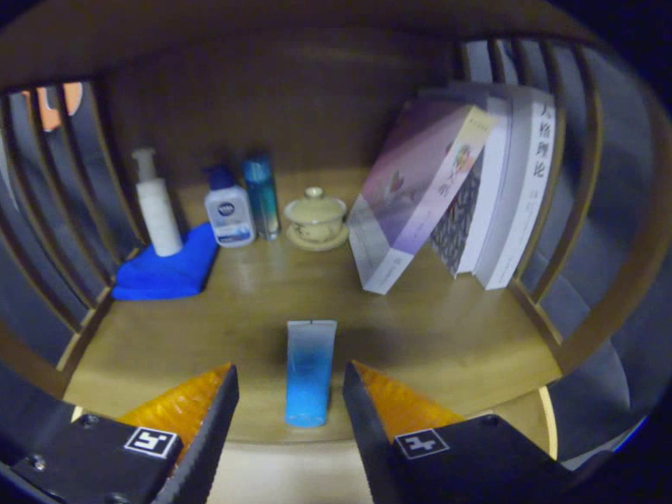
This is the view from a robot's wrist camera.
[INFO] the small white-and-blue bottle at (x=227, y=210) camera depth: 14 inches
[INFO] the point at (x=157, y=298) camera depth: 12 inches
[INFO] the lidded tea bowl at (x=316, y=218) camera depth: 13 inches
[INFO] the teal can at (x=262, y=193) camera depth: 14 inches
[INFO] the folded blue cloth at (x=168, y=272) camera depth: 12 inches
